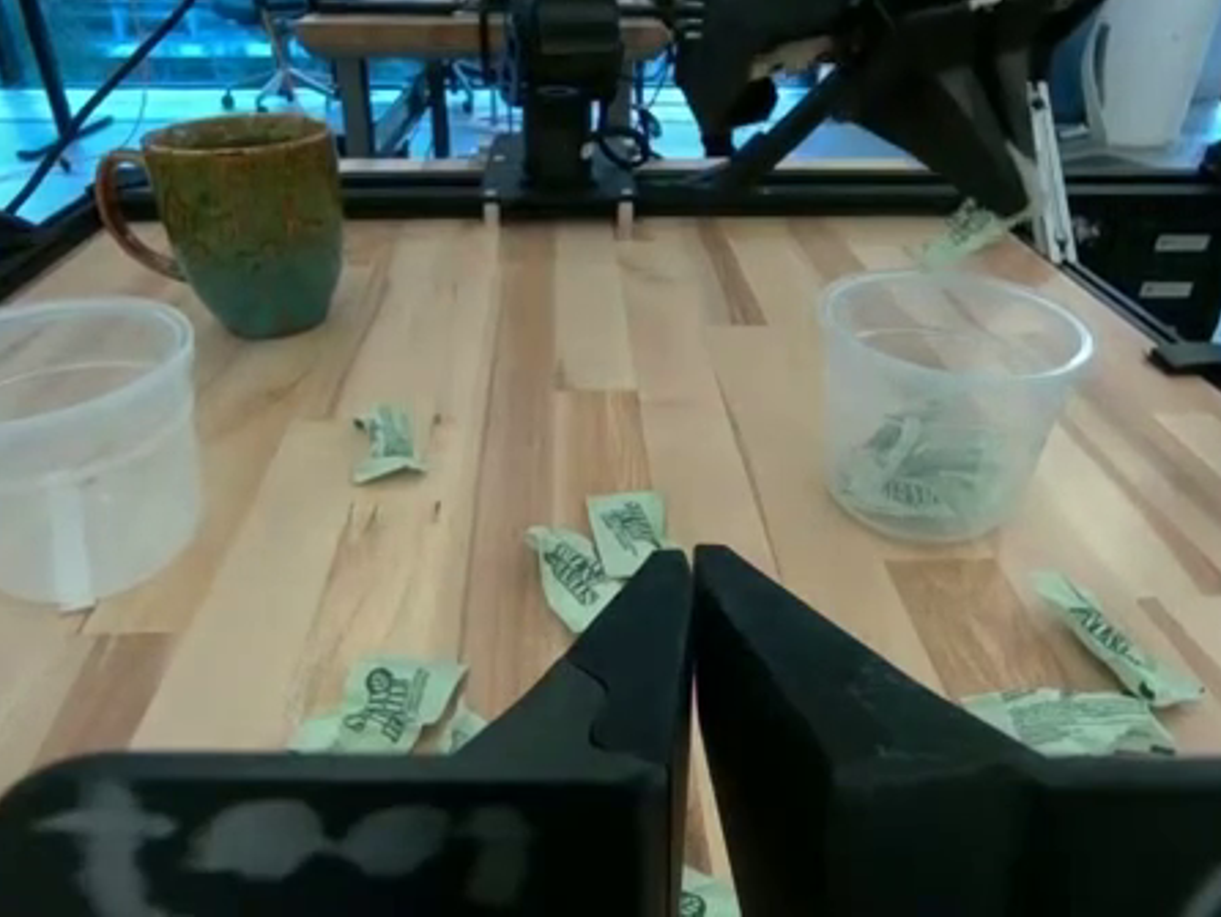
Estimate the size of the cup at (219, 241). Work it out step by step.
Real span ≈ 12.6 cm
Edges: (214, 119), (223, 324)
Span in the image = √((223 − 214)² + (324 − 119)²) = 205 px
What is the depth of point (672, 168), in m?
0.787
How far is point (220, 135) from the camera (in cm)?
53.1
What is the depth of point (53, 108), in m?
4.042
